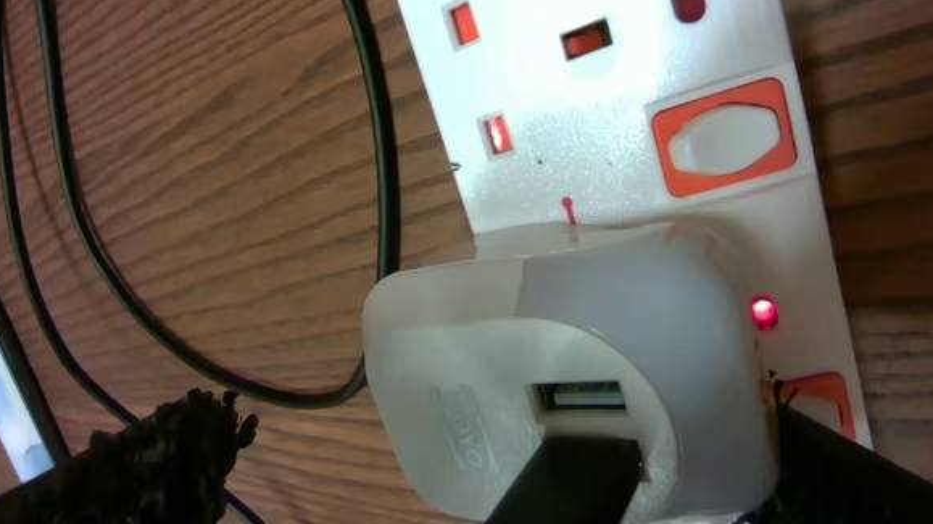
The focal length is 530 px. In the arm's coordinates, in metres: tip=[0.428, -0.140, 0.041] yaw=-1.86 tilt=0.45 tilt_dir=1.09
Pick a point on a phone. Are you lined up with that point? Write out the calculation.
Phone: pixel (16, 408)
Spot straight below the gripper: (489, 423)
Error right in the image: about -0.344 m
Error up in the image: about -0.148 m (measured in the arm's xy plane; from this camera angle, the point appears above the landing spot)
Image right, in the arm's axes = (cos(yaw), sin(yaw)) = (cos(-1.86), sin(-1.86)) = (-0.285, -0.958)
Image up, in the arm's axes = (-sin(yaw), cos(yaw)) = (0.958, -0.285)
Move = error right * image right + error up * image up = -0.344 * (-0.285, -0.958) + (-0.148) * (0.958, -0.285) = (-0.044, 0.372) m
New position = tip + move = (0.428, -0.140) + (-0.044, 0.372) = (0.384, 0.232) m
Distance to move = sqrt((-0.044)^2 + 0.372^2) = 0.375 m
Lined up (within 0.02 m)? 0.375 >= 0.02, so no
